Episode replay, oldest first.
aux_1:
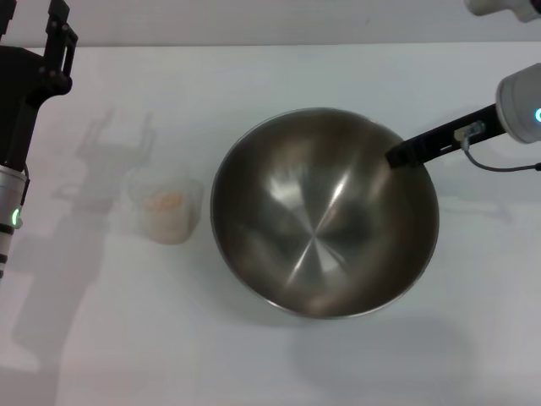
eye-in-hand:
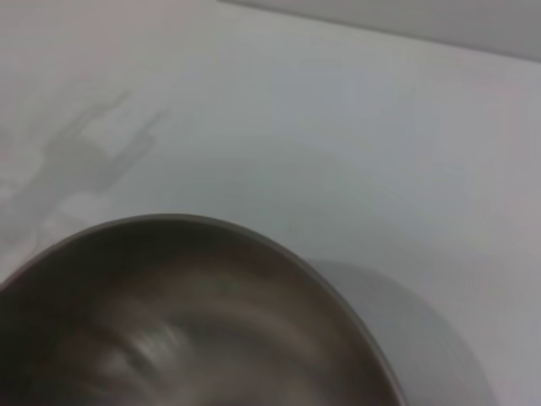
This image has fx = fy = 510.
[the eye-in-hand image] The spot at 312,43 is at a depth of 387 mm.
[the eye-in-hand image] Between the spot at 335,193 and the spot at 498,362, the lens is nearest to the spot at 498,362.
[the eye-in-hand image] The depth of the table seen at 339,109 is 350 mm.
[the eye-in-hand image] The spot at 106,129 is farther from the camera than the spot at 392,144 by 54 mm.
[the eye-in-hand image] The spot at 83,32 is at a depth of 442 mm.
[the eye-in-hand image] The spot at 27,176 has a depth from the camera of 373 mm.
